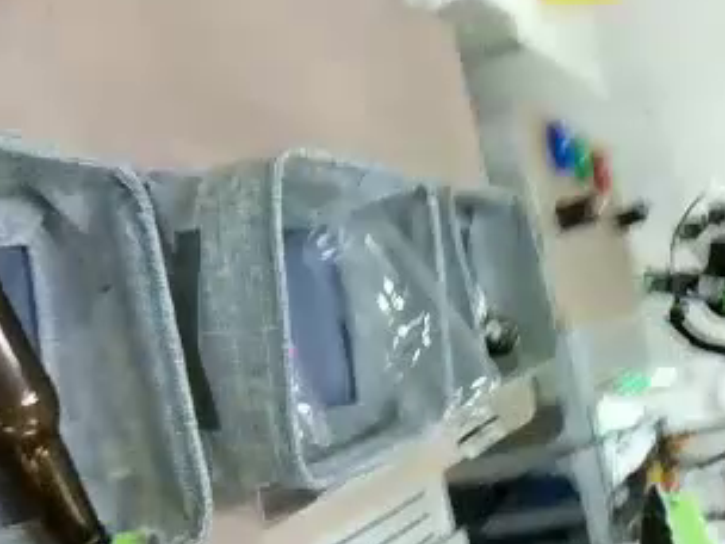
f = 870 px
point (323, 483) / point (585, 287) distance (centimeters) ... 191.4
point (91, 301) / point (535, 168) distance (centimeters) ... 178.5
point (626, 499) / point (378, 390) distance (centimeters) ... 154.8
